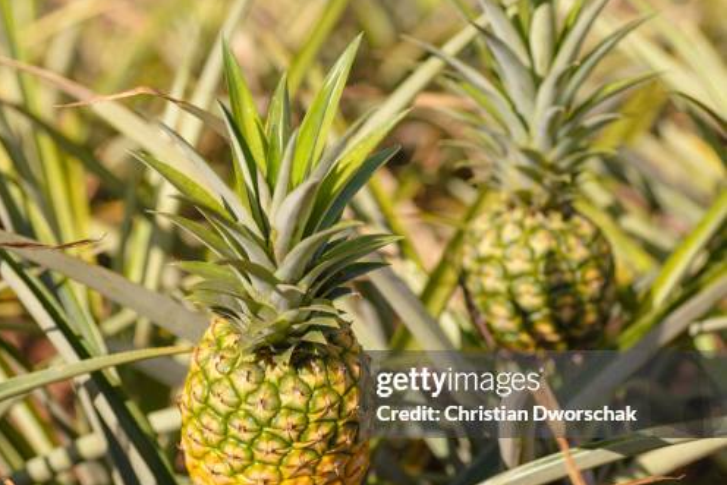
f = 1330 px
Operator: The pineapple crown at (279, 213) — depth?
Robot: That's 80.1 cm.
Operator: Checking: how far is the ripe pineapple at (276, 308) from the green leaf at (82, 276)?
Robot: roughly 17.1 cm
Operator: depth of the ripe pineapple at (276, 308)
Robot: Approximately 82.5 cm.
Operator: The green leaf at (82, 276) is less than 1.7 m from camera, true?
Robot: yes
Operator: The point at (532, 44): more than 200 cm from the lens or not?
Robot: no
